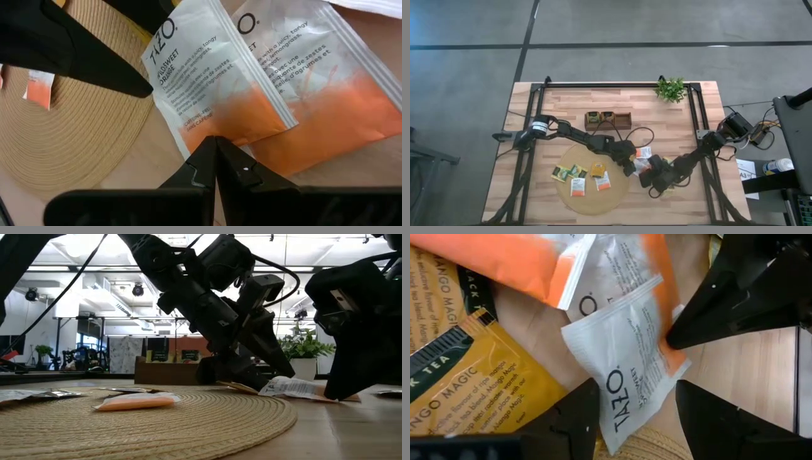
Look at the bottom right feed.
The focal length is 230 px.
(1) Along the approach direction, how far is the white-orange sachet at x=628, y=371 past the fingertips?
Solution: Roughly 7 millimetres ahead of the tips.
